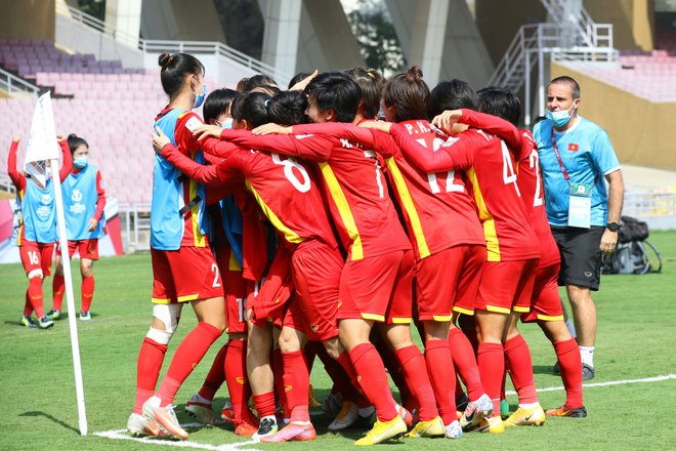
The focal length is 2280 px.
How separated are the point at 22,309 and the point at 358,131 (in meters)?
19.8

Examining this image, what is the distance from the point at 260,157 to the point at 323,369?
668 cm

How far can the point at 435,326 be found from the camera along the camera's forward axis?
1409cm

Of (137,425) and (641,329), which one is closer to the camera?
(137,425)

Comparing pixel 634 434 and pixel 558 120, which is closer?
pixel 634 434

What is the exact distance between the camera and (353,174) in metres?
13.7

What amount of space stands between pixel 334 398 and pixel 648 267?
2366cm

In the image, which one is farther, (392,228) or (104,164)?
(104,164)

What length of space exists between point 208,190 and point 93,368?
257 inches

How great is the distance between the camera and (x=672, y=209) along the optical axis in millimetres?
67375

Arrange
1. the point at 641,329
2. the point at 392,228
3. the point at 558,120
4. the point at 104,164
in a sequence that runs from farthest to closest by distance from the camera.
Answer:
1. the point at 104,164
2. the point at 641,329
3. the point at 558,120
4. the point at 392,228

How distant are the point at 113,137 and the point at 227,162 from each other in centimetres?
5945

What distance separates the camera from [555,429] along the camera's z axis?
14273 millimetres

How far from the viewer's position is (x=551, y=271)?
51.5 ft

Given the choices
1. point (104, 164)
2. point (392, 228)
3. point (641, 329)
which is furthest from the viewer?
point (104, 164)

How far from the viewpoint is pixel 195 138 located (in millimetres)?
14344

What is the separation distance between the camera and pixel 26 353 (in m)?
23.2

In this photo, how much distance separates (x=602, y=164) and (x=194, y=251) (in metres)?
4.78

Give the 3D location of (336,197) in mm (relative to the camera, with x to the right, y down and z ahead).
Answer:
(-9, -169, 13680)

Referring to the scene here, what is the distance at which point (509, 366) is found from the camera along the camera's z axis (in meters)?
15.0

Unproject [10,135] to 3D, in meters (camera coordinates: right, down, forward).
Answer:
(-9.91, -2.71, 69.19)

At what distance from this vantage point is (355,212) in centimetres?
1361

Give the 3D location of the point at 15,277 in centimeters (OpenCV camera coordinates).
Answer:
(-624, 100, 4428)
